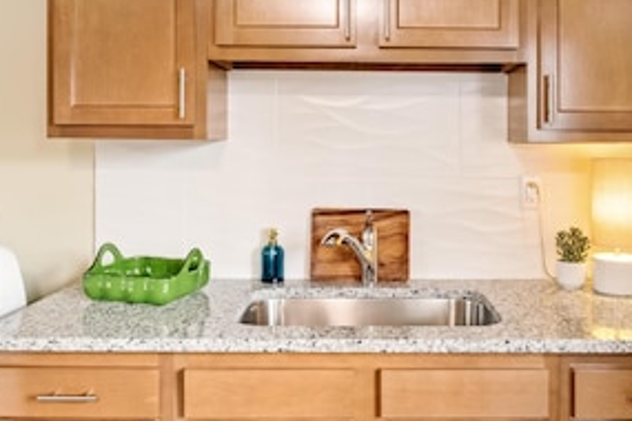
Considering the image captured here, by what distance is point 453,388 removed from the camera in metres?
1.65

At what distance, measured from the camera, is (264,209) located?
2283mm

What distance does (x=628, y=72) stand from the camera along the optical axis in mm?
1830

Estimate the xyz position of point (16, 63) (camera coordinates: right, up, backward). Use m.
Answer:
(-1.01, 0.51, -2.29)

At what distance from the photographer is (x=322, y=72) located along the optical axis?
2.21m

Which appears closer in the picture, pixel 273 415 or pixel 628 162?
pixel 273 415

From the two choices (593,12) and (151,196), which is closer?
(593,12)

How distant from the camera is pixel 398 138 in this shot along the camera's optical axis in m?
2.23

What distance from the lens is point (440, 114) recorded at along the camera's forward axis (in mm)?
2207

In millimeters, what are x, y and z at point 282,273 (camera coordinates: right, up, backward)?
(-104, -203, -2256)

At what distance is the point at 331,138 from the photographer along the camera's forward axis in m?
2.24

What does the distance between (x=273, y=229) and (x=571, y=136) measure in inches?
39.4

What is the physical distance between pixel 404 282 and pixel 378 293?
14cm

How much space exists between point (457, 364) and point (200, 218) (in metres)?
1.04

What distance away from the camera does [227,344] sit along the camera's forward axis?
1663 mm

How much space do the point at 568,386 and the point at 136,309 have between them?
119 centimetres

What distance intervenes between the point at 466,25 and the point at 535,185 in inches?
25.6

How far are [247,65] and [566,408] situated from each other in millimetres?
1371

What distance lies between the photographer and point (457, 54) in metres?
1.87

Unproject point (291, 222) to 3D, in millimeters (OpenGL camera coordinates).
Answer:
(-77, -34, -2280)
